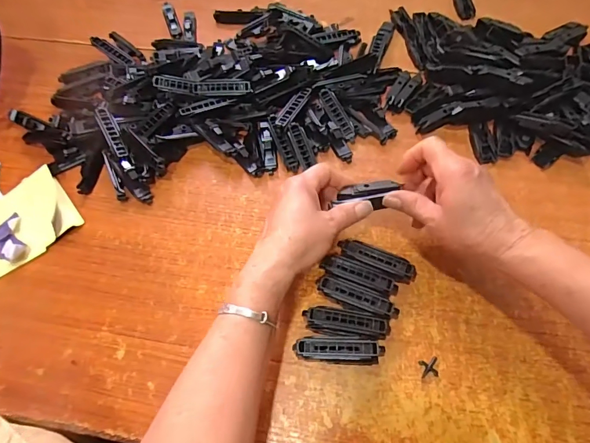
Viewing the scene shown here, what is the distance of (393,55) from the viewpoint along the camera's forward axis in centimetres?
57.2

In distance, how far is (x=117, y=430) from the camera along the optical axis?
1.171ft

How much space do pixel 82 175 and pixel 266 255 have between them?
0.29 m

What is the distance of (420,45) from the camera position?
22.09 inches

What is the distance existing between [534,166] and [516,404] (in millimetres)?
271

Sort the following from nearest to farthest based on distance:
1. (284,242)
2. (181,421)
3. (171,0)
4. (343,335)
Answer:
(181,421)
(284,242)
(343,335)
(171,0)

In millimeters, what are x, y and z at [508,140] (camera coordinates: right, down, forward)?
(260, -99, 483)

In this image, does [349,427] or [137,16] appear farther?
[137,16]

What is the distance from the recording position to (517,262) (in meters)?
0.31

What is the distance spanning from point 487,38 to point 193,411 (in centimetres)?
55.9

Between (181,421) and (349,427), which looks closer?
(181,421)

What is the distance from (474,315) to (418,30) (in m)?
0.41

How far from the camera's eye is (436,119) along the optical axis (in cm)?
48.6

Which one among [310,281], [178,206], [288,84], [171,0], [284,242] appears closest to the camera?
[284,242]

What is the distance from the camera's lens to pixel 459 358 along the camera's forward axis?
37.3 centimetres

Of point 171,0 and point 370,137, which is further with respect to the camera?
point 171,0

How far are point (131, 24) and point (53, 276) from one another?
1.422 ft

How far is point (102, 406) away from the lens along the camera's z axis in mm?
367

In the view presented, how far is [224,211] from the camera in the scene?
0.47 meters

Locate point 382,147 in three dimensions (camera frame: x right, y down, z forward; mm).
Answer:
(111, -93, 499)

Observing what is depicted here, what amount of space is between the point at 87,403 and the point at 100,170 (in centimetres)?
26.6

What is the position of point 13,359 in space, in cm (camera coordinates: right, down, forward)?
(-27.9, 13.7, 39.2)

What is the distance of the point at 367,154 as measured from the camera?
495 mm
